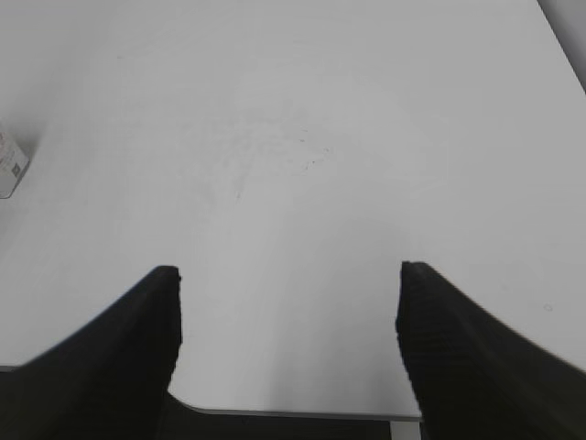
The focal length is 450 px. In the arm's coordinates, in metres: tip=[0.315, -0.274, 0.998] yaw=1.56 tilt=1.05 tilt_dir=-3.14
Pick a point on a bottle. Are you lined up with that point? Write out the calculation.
Bottle: pixel (10, 170)
Where the gripper would land, going straight down: below the picture
Gap right in the picture ≈ -0.266 m
Gap up in the picture ≈ 0.233 m
Picture right, in the arm's axes = (cos(yaw), sin(yaw)) = (cos(1.56), sin(1.56)) = (0.011, 1.000)
Picture up, in the arm's axes = (-sin(yaw), cos(yaw)) = (-1.000, 0.011)
Move = gap right × picture right + gap up × picture up = -0.266 × (0.011, 1.000) + 0.233 × (-1.000, 0.011) = (-0.236, -0.263) m
New position = tip + move = (0.315, -0.274) + (-0.236, -0.263) = (0.079, -0.537) m
Length of the move = √((-0.236)² + (-0.263)²) = 0.353 m
Lined up (within 0.02 m)? 0.353 ≥ 0.02, so no
